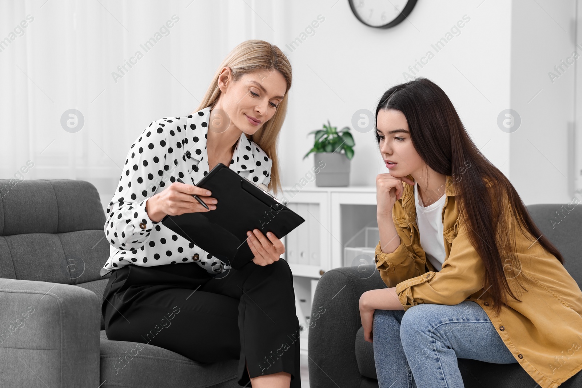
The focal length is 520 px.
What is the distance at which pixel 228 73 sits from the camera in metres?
1.41

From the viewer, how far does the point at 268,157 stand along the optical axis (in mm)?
1597

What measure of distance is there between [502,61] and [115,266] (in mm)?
1887

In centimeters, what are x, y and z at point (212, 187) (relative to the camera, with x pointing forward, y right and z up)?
(115, -17, 1)

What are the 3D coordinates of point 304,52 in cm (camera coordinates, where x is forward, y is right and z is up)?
(307, 8, 83)

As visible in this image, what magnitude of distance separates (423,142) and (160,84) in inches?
61.1

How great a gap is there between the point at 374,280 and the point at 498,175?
1.63 feet

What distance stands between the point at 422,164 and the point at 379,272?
0.35 metres

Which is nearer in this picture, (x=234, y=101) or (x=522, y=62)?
(x=234, y=101)

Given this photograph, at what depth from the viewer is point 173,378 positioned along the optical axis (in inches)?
47.9

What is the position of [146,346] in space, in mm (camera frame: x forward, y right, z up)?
(1228, -340, -359)

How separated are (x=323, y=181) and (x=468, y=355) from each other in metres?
1.58

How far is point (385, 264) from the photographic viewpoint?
1438mm

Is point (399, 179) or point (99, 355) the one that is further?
point (399, 179)

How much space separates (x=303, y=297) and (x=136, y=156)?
1762 millimetres

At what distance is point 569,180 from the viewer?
8.63 ft

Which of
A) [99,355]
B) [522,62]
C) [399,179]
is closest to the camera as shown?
[99,355]

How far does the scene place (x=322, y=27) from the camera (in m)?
2.99

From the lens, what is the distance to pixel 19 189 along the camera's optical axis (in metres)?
1.59

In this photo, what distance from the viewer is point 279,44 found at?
310cm

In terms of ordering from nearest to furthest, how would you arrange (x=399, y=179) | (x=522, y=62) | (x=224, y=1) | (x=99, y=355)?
(x=99, y=355) < (x=399, y=179) < (x=522, y=62) < (x=224, y=1)

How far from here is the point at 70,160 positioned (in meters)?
2.08

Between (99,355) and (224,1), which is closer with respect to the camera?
(99,355)
